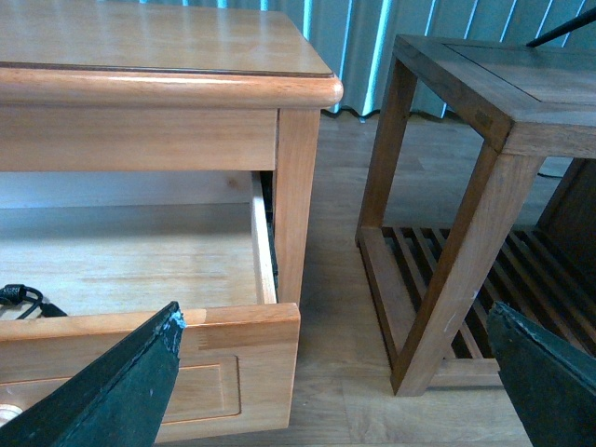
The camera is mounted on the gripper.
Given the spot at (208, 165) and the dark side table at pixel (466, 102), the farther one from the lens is the dark side table at pixel (466, 102).
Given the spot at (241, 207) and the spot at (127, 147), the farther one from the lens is the spot at (241, 207).
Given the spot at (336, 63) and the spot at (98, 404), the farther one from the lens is the spot at (336, 63).
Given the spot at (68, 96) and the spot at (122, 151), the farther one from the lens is the spot at (122, 151).
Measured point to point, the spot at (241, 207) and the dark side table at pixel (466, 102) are 29.6 cm apart.
